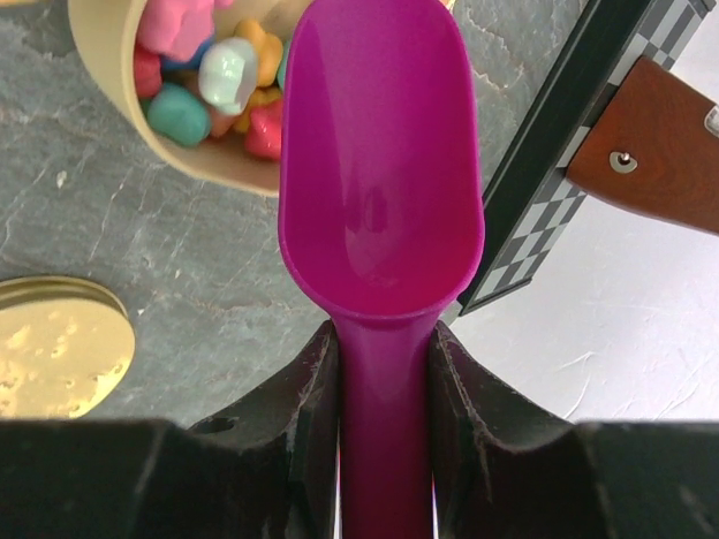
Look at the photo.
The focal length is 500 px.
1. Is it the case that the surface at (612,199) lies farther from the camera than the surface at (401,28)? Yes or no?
Yes.
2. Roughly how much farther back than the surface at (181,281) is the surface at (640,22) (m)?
About 0.086m.
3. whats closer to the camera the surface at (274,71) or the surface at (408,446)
The surface at (408,446).
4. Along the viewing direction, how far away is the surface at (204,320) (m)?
About 0.271m.
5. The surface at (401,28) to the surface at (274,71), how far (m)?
About 0.053m.
